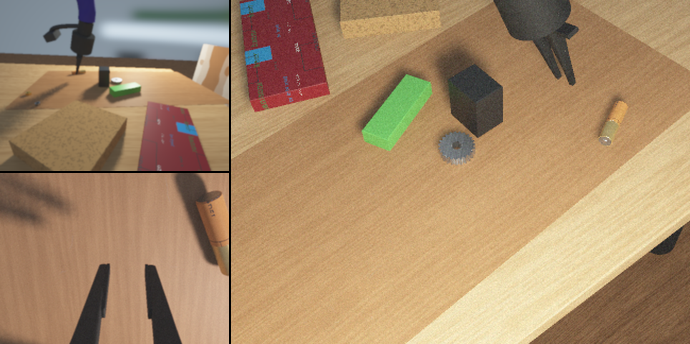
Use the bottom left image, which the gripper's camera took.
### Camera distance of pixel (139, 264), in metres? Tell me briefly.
Pixel (139, 264) appears at a camera distance of 0.186 m.

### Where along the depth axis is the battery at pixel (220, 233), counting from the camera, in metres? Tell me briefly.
Relative to the camera, the battery at pixel (220, 233) sits at a depth of 0.172 m.

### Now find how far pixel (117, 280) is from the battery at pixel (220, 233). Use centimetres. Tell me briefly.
From the battery at pixel (220, 233) to pixel (117, 280) it is 8.1 cm.

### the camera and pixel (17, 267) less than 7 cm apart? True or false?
False

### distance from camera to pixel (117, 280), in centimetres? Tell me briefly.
Pixel (117, 280) lies at roughly 18.6 cm from the camera.

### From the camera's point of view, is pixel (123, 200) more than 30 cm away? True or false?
False

